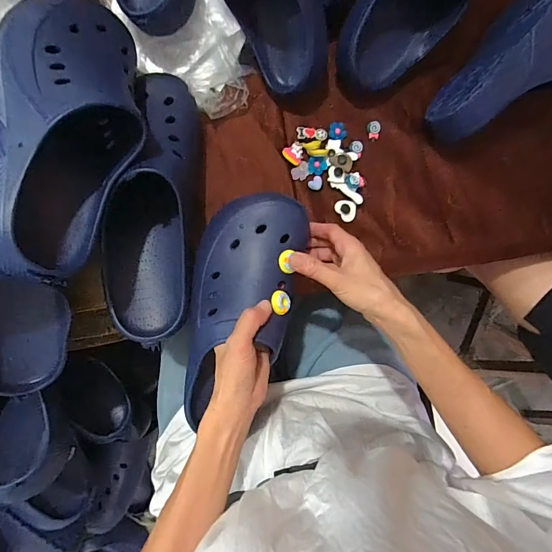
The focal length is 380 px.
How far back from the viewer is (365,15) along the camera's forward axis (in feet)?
1.437

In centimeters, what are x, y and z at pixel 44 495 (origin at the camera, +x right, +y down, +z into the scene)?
(-32.3, 30.6, 52.3)

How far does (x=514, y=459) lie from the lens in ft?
1.142

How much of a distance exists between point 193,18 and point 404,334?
43.5 centimetres

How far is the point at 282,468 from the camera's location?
16.38 inches

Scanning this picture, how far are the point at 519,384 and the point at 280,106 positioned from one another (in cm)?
116.5

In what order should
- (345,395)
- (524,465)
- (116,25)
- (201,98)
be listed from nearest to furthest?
(524,465) < (116,25) < (201,98) < (345,395)

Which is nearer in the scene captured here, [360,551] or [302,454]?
[360,551]

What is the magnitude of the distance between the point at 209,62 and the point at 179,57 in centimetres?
3.9

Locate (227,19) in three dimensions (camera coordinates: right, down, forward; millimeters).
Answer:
(-58, -309, 452)

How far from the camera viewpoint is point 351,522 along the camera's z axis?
26.4cm

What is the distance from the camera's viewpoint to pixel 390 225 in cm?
48.8

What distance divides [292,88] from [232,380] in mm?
356

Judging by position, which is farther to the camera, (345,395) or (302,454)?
(345,395)

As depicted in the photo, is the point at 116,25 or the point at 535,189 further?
the point at 535,189

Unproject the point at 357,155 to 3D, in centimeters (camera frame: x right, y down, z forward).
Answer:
(10.4, -15.4, 48.1)

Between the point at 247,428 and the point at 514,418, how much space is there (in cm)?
25.9

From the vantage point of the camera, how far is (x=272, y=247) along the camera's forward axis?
0.396 meters

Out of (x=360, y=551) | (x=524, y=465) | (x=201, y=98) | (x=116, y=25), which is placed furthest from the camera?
(x=201, y=98)

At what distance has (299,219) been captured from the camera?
0.402m

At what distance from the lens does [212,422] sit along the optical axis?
34.7cm

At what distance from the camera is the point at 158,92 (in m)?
0.426

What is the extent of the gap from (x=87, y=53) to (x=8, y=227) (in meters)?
0.180
